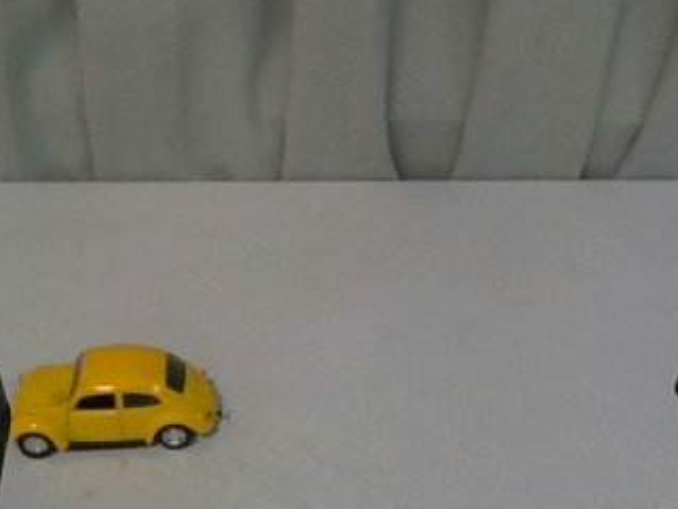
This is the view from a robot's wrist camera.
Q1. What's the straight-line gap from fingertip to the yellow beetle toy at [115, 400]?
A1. 308 millimetres

